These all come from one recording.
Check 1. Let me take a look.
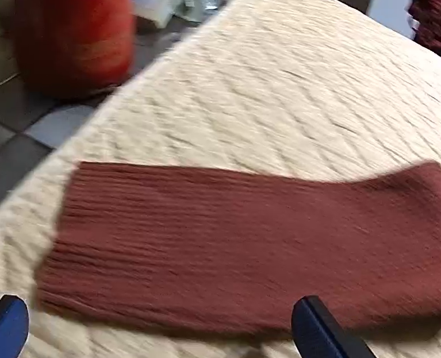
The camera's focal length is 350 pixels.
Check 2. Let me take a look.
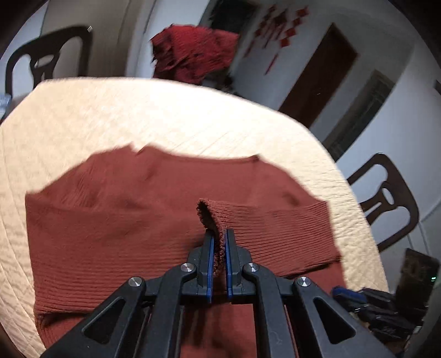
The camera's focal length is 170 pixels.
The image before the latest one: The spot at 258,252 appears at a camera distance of 14.5cm.
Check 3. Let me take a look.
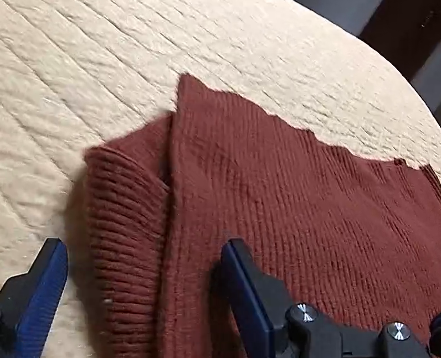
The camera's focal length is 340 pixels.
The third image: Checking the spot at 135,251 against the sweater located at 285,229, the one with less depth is the spot at 135,251.
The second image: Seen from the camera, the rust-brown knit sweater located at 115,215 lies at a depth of 12.6cm.
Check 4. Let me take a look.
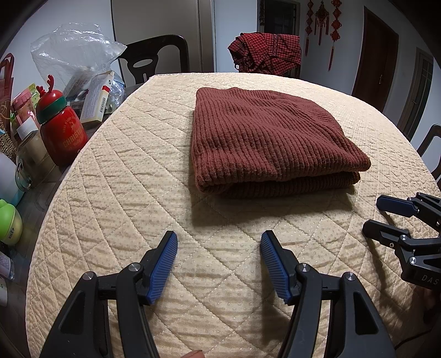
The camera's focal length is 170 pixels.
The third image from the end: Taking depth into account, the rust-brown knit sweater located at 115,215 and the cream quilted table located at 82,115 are 20.8cm apart.
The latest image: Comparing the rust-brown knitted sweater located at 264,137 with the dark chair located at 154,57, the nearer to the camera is the rust-brown knitted sweater.
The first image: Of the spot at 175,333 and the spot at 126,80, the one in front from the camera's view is the spot at 175,333.
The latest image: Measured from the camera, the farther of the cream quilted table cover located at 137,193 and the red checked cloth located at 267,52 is the red checked cloth.
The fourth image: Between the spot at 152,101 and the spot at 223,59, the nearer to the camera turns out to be the spot at 152,101.
